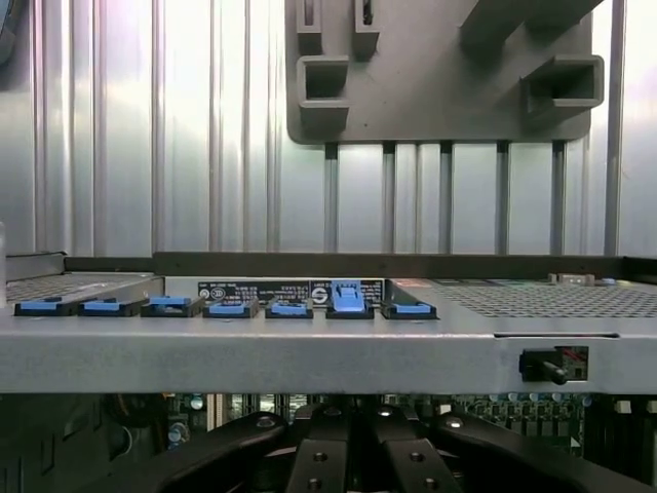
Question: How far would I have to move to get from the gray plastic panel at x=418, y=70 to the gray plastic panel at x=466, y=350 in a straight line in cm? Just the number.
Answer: 22.0

